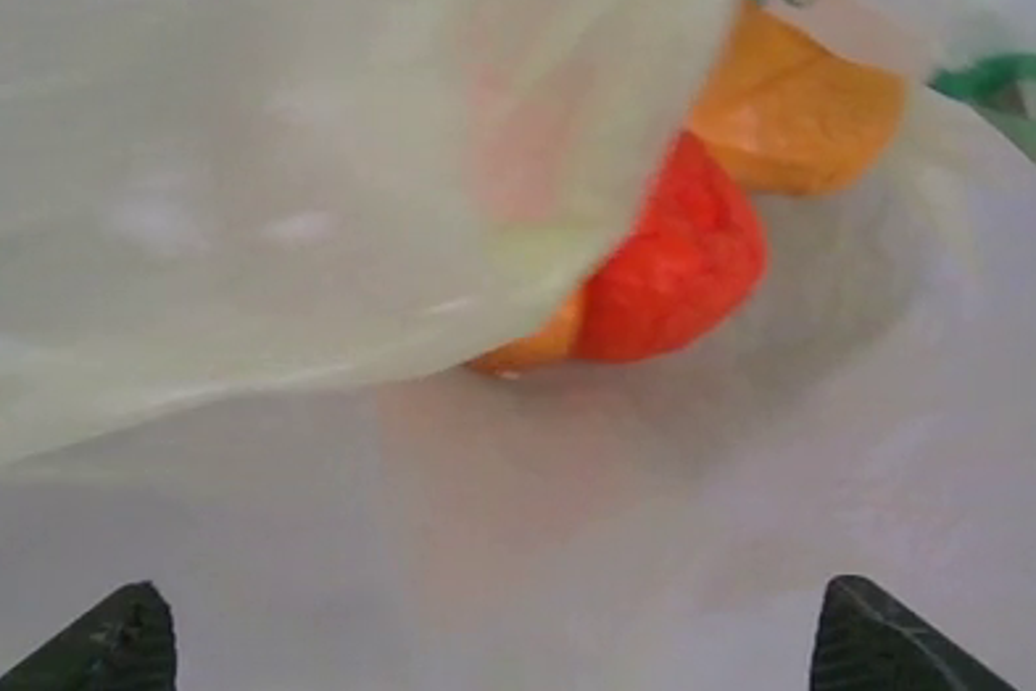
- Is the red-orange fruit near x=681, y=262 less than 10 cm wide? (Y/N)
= Y
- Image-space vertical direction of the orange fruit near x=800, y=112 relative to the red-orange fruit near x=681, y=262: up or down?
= up
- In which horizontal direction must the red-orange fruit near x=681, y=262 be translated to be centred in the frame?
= left
